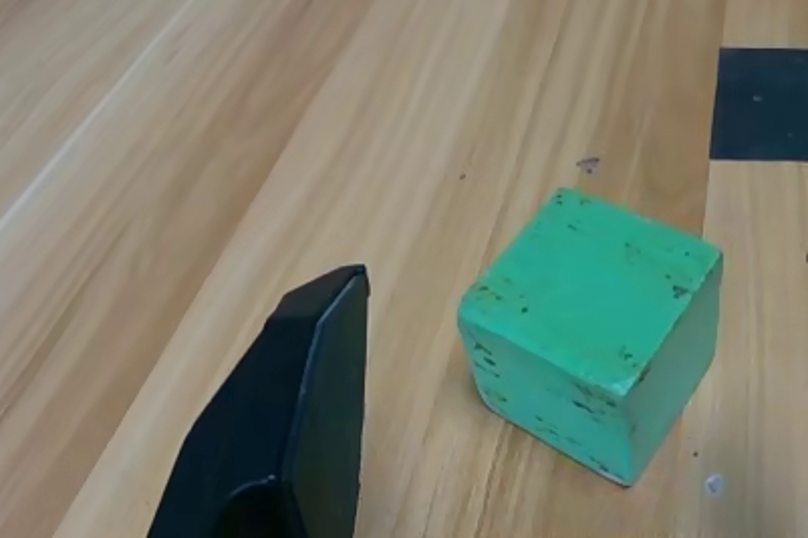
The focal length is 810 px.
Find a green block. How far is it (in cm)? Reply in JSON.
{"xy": [589, 323], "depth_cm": 16.2}
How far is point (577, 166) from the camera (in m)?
0.247
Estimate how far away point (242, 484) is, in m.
0.077
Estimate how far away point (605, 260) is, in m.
0.173
